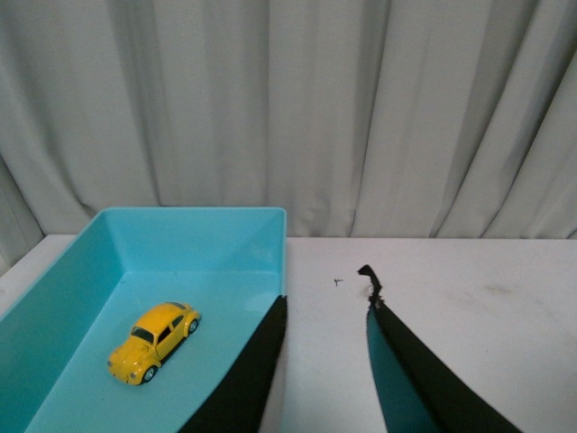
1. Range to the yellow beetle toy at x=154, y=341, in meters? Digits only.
0.36
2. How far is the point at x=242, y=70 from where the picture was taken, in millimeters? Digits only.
436
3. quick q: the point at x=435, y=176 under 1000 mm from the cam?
yes
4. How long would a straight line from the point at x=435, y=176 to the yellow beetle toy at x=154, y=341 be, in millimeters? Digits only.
418
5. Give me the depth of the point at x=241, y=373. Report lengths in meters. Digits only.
0.07
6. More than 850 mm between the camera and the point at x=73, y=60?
no
